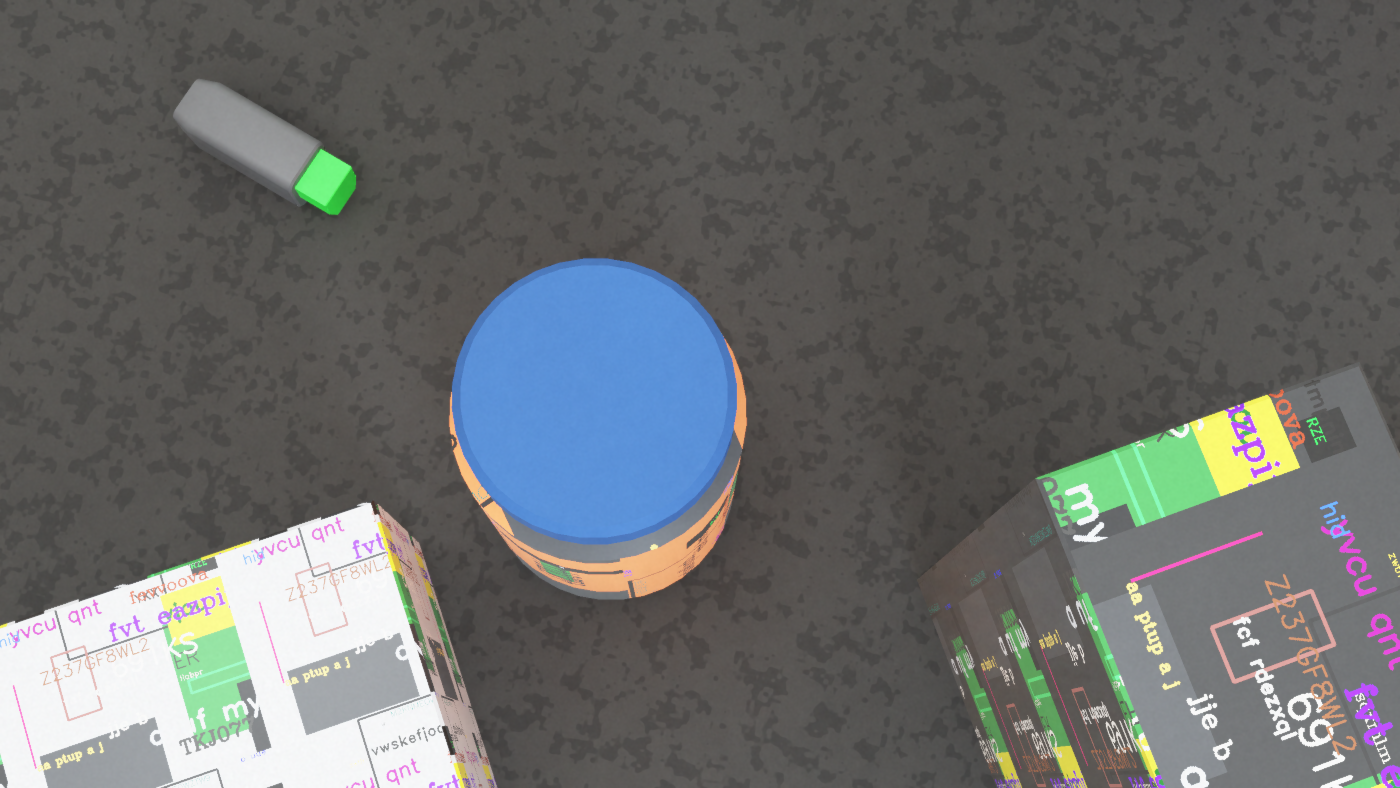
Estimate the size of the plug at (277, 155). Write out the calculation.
True size ≈ 5.1 cm
Opposite edges: (182, 99), (348, 197)
Size in the image = √((348 − 182)² + (197 − 99)²) = 193 px
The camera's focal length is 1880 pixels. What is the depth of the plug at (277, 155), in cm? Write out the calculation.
Depth = focal length × true size ÷ size in the image = 1880 × 5.1 ÷ 193 = 49.7 cm
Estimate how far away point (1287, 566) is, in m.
0.328
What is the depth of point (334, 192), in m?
0.500
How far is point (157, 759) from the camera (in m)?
0.409
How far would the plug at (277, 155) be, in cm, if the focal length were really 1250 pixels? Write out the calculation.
Depth = focal length × true size ÷ size in the image = 1250 × 5.1 ÷ 193 = 33.0 cm
